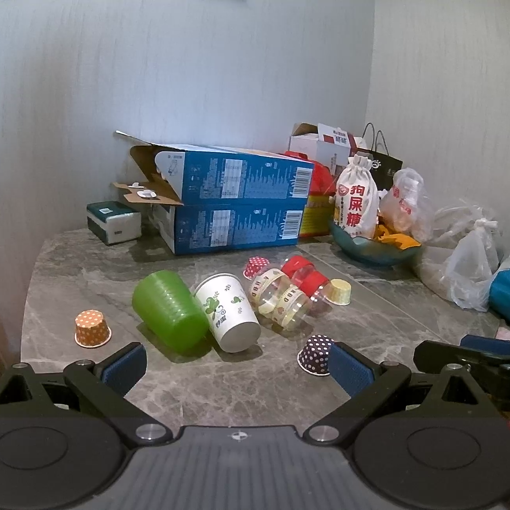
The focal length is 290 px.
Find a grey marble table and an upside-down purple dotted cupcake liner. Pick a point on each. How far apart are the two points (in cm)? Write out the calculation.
Grey marble table: at (237, 388), depth ≈ 29.0 cm
Upside-down purple dotted cupcake liner: at (315, 353), depth ≈ 31.1 cm
Offset in the image plane ≈ 9.3 cm
Depth offset = 31.1 - 29.0 = 2.1 cm
Straight-line distance = sqrt(offset in the image plane^2 + depth offset^2) = sqrt(9.3^2 + 2.1^2) = 9.5 cm
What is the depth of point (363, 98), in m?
0.912
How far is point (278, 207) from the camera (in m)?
0.613
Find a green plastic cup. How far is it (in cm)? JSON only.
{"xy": [169, 312], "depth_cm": 31.0}
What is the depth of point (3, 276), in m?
0.576
